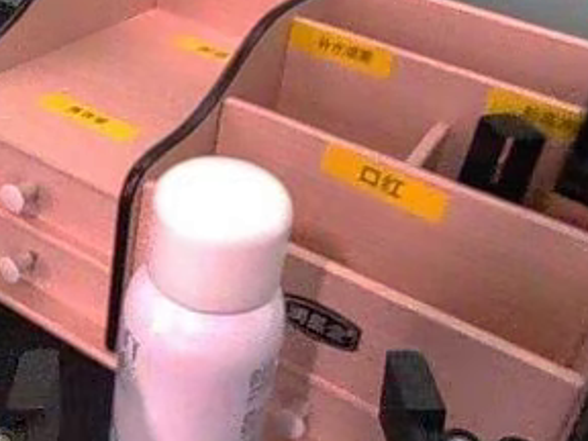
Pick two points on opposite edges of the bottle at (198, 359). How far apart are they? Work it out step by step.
Physical span ~ 4.1 cm
Opposite edges: (120, 351), (276, 368)
Span in pixels = sqrt((276 - 120)**2 + (368 - 351)**2) = 157 px
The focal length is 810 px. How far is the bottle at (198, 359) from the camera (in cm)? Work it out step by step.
Depth = focal length * physical span / span in pixels = 810 * 4.1 / 157 = 21.2 cm
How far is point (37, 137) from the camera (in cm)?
33.3
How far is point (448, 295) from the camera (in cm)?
30.9
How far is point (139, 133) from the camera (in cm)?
34.6
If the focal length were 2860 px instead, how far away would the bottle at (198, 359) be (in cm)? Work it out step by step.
Depth = focal length * physical span / span in pixels = 2860 * 4.1 / 157 = 74.7 cm
